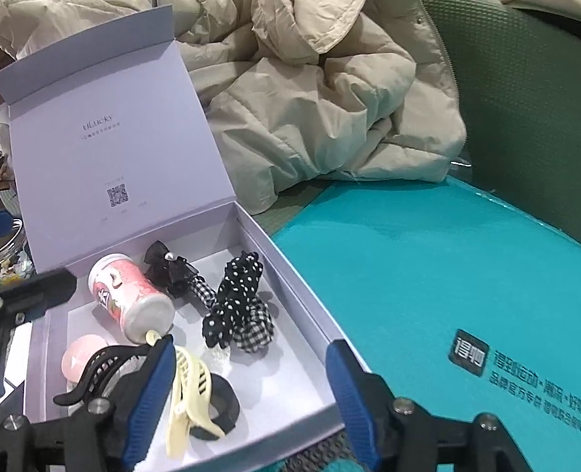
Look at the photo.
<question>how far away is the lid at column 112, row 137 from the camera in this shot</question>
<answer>The camera is 272 mm from the lid at column 112, row 137.</answer>
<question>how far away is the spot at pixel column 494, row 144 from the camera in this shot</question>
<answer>The camera is 411 mm from the spot at pixel column 494, row 144.</answer>
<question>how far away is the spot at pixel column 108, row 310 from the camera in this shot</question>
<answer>The camera is 223 mm from the spot at pixel column 108, row 310.</answer>
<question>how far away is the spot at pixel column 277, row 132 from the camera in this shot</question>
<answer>The camera is 356 mm from the spot at pixel column 277, row 132.</answer>
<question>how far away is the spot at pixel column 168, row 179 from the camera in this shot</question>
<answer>The camera is 287 mm from the spot at pixel column 168, row 179.</answer>
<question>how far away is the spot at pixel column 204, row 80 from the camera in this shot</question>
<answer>The camera is 352 mm from the spot at pixel column 204, row 80.</answer>
